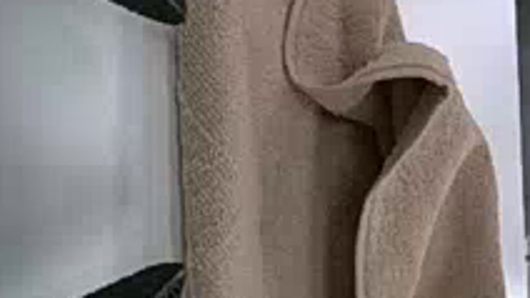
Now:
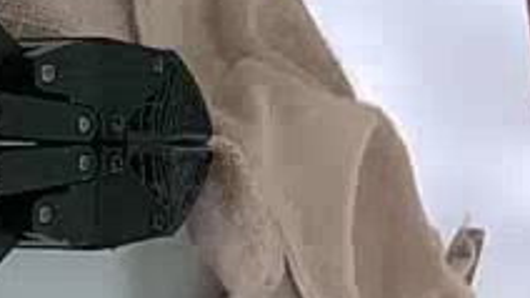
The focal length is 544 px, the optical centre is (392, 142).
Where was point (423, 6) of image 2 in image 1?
[451, 53]
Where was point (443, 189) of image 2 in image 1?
hidden
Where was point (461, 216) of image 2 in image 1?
hidden
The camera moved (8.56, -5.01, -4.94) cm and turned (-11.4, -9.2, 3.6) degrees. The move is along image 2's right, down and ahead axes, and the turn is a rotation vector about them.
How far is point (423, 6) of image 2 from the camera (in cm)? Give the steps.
Same point in image 1: (451, 53)
Lens distortion: small
With the camera's turn undone = (451, 53) rotated by (11.4, 9.2, -3.6) degrees = (538, -75)
Shift in x = 538 - 423 = 115 px
Pixels from centre = 538 - 392 = 146 px
Depth = (focal length * move right - pixels from centre * move ahead) / shift = (544 * 8.56 - 146 * (-4.94)) / 115 = (4656.64 - (-721.24)) / 115 = 5377.88 / 115 = 46.8 cm
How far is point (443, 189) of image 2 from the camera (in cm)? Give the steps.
Same point in image 1: hidden, so can't triangulate
Depth by eye ~ 53.7 cm
